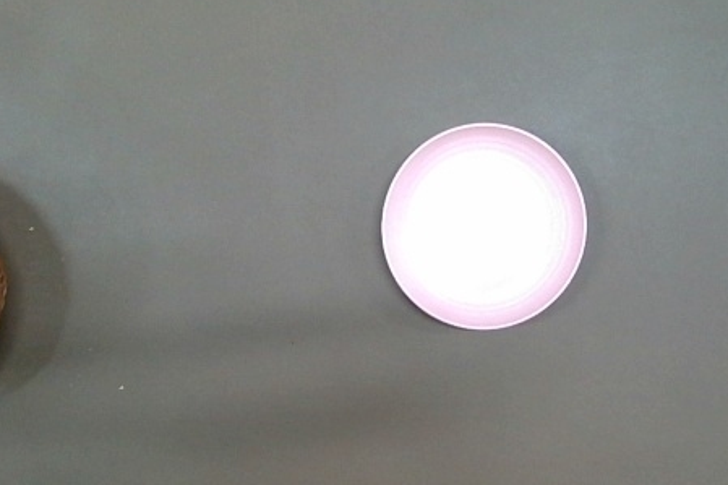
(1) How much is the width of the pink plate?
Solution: about 0.20 m
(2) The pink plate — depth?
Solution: about 0.62 m
